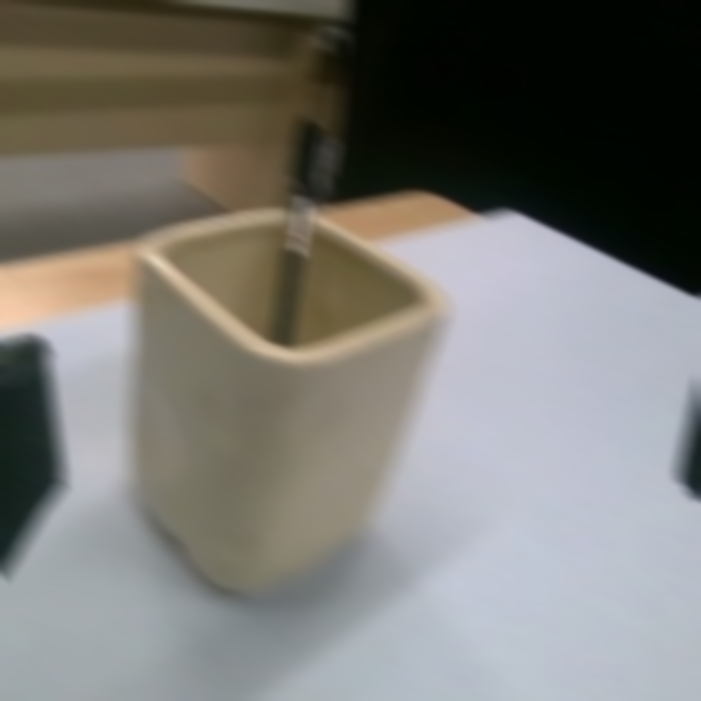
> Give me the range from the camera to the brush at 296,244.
0.229 m
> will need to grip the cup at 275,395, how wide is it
0.096 m
